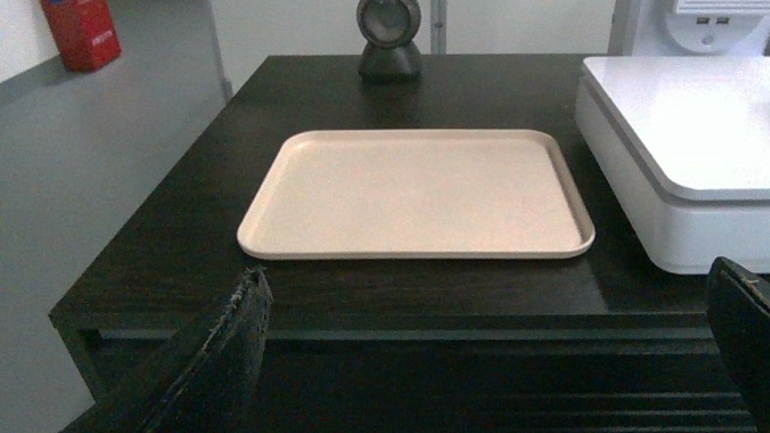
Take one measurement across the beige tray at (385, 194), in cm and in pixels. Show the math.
Actual size ≈ 30.7 cm
Opposite edges: (256, 194), (579, 194)
Size in the image = 579 - 256 = 323 px
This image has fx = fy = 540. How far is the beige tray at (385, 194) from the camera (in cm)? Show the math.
Depth = focal length * actual size / size in the image = 540 * 30.7 / 323 = 51.3 cm
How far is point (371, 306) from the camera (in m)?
0.401
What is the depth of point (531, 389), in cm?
40.9
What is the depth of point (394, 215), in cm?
49.4
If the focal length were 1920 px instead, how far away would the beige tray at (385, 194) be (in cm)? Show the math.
Depth = focal length * actual size / size in the image = 1920 * 30.7 / 323 = 182.5 cm
